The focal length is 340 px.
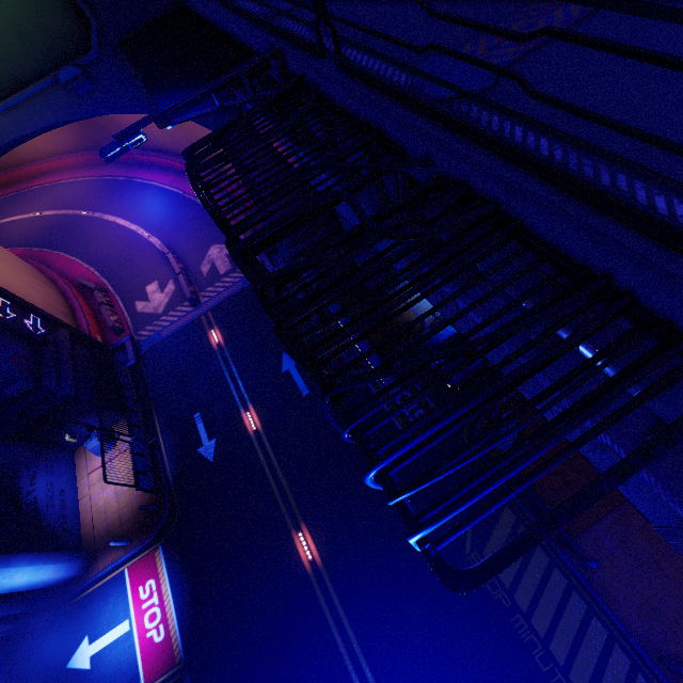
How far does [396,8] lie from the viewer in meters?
5.23

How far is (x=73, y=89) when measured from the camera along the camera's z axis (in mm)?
9227

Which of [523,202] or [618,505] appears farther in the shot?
[618,505]

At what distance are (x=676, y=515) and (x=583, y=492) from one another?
3.03 meters

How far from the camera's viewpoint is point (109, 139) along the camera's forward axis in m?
32.7

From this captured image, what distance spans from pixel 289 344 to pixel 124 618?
18.1 m

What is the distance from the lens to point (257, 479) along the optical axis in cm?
1564

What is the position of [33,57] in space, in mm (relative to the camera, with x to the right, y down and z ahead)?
(-7522, -6949, 8344)

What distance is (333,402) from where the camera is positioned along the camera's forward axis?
2.64 m

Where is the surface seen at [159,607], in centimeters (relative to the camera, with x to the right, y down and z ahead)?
(-753, 1101, 1412)

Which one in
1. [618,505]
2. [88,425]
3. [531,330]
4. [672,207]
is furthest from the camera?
[88,425]

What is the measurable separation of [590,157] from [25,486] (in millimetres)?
22041

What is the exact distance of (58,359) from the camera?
659 inches

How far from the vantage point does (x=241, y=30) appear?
21.2 ft

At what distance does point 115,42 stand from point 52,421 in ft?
53.2

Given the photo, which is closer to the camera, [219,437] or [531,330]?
[531,330]

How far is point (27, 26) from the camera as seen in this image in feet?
26.2

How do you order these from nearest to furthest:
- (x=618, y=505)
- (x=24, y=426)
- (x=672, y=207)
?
(x=672, y=207)
(x=618, y=505)
(x=24, y=426)

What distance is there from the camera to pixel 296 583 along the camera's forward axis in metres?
13.3

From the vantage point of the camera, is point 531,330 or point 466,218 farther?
point 531,330

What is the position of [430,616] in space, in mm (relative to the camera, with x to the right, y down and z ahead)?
(3078, 9493, 11797)

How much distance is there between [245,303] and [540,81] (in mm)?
19318

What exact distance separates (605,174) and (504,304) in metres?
2.51
